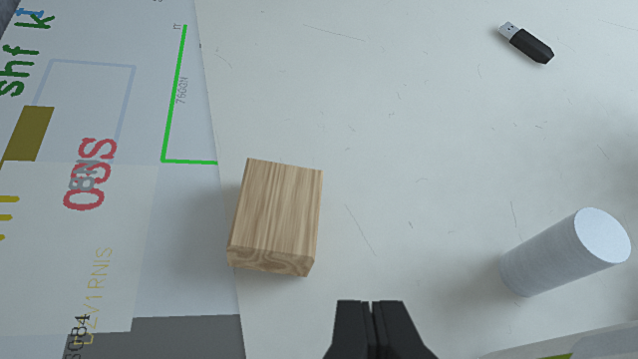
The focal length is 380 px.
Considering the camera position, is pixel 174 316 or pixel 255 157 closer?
pixel 174 316

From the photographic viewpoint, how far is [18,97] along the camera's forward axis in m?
0.195

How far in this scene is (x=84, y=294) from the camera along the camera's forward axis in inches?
6.06

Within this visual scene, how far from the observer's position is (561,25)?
1.047 feet

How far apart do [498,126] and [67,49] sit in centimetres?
26.3

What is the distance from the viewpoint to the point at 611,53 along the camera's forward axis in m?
0.311

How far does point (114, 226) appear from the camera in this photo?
0.170 meters

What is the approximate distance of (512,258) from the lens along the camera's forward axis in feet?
0.595

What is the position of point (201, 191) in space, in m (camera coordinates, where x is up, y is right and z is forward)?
(-0.006, -0.057, 0.186)

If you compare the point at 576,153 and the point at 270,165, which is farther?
the point at 576,153

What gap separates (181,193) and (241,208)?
0.043 meters

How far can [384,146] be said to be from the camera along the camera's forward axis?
0.220 metres

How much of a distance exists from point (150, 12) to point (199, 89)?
7.2 centimetres

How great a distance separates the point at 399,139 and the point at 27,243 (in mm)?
189

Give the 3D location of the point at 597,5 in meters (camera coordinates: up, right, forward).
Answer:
(0.158, 0.254, 0.347)

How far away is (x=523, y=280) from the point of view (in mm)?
176

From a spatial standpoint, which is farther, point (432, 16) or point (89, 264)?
point (432, 16)

